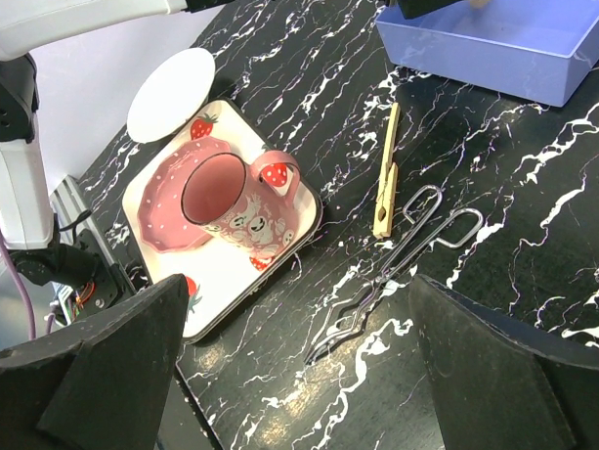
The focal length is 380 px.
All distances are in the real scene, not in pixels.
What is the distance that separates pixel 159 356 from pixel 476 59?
1.392ft

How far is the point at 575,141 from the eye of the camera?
0.368 metres

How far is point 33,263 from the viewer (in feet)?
1.758

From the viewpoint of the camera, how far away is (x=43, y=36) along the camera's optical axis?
0.332 meters

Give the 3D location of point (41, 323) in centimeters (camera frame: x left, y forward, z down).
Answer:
(45.6, 66.9, 17.4)

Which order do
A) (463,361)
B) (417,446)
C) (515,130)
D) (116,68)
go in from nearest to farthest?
(463,361) < (417,446) < (515,130) < (116,68)

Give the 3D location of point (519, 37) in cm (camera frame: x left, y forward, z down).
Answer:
(-25.4, 43.9, -21.6)

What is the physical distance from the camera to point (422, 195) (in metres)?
0.422

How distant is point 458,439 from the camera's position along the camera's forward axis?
4.00 inches

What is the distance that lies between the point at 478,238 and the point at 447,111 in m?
0.166

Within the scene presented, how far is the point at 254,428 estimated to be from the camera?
15.99 inches

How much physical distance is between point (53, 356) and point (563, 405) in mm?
90

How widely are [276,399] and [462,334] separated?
0.355m

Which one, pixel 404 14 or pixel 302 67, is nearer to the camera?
pixel 404 14

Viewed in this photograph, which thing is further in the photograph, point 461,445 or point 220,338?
point 220,338

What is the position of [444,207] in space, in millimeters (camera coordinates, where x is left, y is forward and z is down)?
(-153, 405, -18)

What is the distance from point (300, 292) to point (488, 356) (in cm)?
36.8

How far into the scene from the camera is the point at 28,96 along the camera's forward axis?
14.75 inches

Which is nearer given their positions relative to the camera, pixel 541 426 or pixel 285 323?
pixel 541 426

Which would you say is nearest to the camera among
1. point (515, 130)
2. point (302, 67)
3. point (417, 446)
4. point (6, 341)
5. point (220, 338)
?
point (417, 446)

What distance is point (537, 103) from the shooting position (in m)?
0.401

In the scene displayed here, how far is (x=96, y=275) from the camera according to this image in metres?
0.629

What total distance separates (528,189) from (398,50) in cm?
23.7
